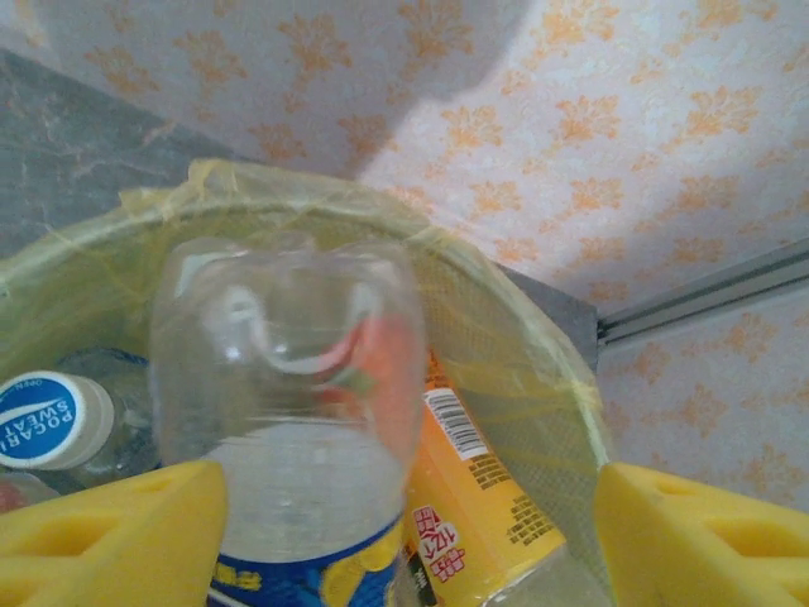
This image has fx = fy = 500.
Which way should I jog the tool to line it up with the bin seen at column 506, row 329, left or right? Right
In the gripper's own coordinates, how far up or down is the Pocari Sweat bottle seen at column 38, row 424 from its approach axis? Down 1.1 inches
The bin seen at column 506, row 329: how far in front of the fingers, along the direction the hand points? About 4.8 inches
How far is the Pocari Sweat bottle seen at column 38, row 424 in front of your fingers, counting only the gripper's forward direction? About 1.9 inches
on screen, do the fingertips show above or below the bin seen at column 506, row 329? Below
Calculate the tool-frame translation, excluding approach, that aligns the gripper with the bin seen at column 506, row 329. Right 1.7 inches; down 1.4 inches
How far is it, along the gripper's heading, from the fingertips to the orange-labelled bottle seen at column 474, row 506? About 2.4 inches
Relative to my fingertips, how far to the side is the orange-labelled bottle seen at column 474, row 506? Right 0.9 inches
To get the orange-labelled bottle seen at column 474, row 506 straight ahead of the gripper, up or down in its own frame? Down
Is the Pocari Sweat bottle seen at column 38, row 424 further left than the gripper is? Yes
